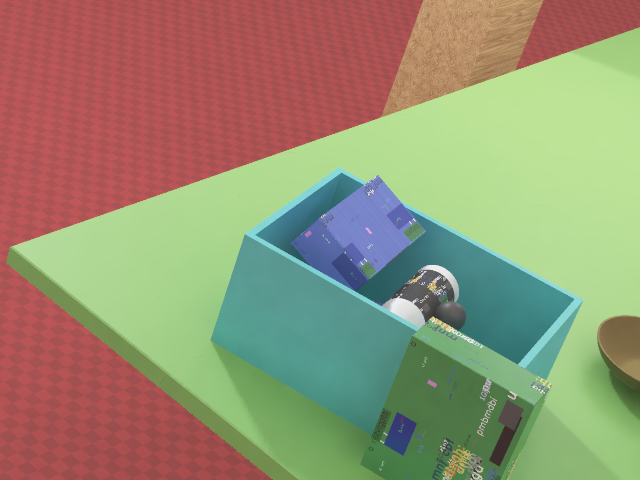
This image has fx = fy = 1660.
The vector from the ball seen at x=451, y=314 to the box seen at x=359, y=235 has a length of 0.15 m.
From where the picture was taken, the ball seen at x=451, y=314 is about 2.10 m away.
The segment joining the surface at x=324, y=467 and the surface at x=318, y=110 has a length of 2.63 m.
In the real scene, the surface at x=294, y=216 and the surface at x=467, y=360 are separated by 0.37 m, point to point.
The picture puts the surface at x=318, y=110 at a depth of 4.56 m.
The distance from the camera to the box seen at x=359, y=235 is 2.12 m.
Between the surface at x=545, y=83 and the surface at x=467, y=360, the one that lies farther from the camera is the surface at x=545, y=83.
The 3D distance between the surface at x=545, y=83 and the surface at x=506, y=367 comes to 1.30 m.
